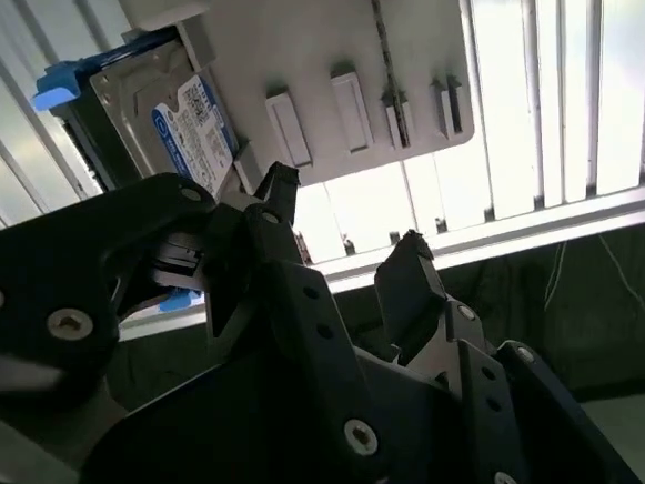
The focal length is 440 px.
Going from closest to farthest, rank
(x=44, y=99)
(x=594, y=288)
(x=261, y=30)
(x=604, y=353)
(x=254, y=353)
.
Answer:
(x=254, y=353) → (x=44, y=99) → (x=261, y=30) → (x=594, y=288) → (x=604, y=353)

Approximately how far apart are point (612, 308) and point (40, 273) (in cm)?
172.0

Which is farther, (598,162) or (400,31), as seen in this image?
(598,162)

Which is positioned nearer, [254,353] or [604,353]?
[254,353]

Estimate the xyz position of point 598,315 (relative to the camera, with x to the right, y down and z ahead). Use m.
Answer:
(0.924, 0.247, 1.467)

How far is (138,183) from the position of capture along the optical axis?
9.6 cm

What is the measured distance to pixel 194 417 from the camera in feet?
0.21

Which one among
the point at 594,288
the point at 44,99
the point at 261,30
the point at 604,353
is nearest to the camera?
the point at 44,99

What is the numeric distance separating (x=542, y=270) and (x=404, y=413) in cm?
146.6

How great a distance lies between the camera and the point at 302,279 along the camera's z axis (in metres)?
0.09

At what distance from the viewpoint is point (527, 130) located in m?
0.33

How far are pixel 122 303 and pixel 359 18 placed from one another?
0.26 m

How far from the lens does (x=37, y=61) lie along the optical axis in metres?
0.31

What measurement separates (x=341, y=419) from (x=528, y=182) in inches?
13.27

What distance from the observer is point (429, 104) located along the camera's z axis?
1.019 feet

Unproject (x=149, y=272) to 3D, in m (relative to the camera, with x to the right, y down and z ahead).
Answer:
(-0.038, 0.007, 0.096)

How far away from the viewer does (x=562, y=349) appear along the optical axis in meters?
1.55

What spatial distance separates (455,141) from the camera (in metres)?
0.33

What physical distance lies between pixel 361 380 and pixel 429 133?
278 mm

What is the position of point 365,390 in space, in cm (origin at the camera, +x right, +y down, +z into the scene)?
(0.7, 2.4, 7.2)

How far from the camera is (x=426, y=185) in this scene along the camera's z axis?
35.4cm

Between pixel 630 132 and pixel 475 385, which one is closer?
pixel 475 385

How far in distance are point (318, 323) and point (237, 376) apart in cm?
1.7
